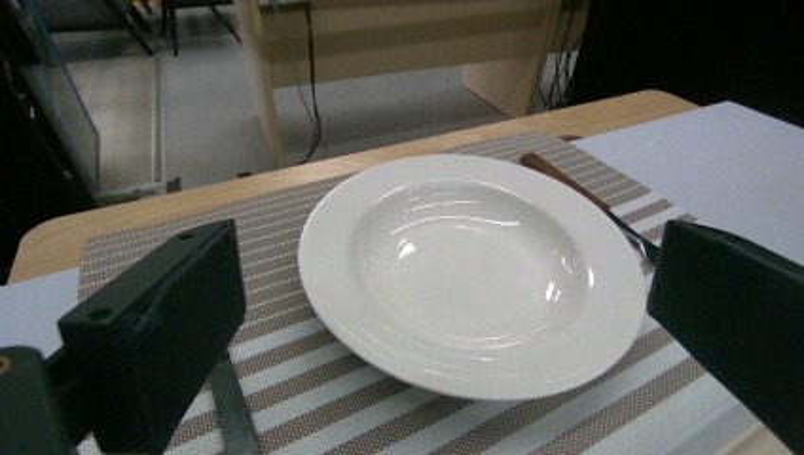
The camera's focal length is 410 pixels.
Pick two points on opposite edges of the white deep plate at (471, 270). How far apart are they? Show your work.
Real size ≈ 20.4 cm
Edge pixels: (302, 234), (642, 319)
Size in pixels = √((642 - 302)² + (319 - 234)²) = 350 px
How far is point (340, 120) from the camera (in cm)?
206.8
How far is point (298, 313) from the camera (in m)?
0.261
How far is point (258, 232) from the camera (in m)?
0.320
